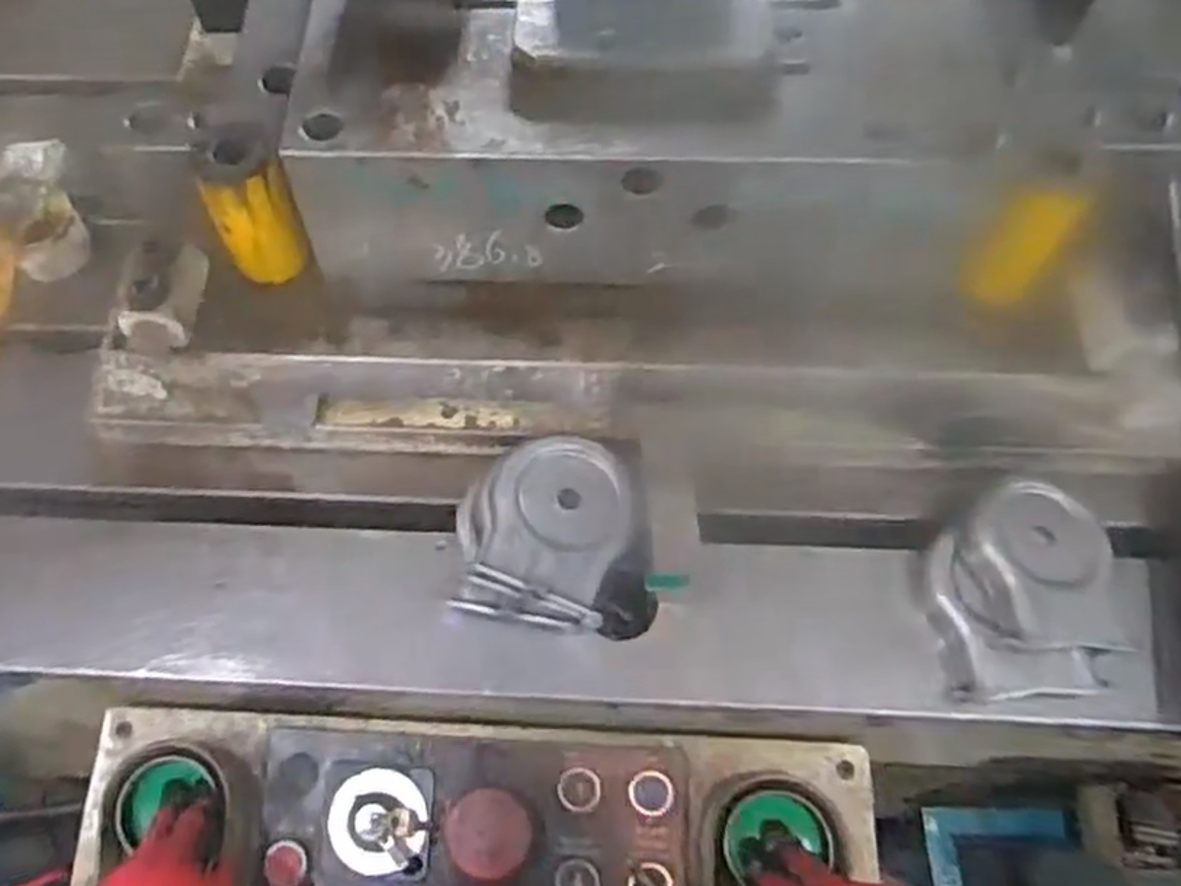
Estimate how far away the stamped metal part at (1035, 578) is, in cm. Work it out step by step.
Edges: (1020, 479), (1020, 702)
Actual size ≈ 15.2 cm
Size in pixels = 702 - 479 = 223 px
Focal length ≈ 950 px
Distance from the camera = focal length · actual size / size in pixels = 950 · 15.2 / 223 = 64.8 cm
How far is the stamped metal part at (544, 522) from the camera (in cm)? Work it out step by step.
Edges: (561, 436), (561, 632)
Actual size ≈ 13.6 cm
Size in pixels = 632 - 436 = 196 px
Distance from the camera = focal length · actual size / size in pixels = 950 · 13.6 / 196 = 65.9 cm
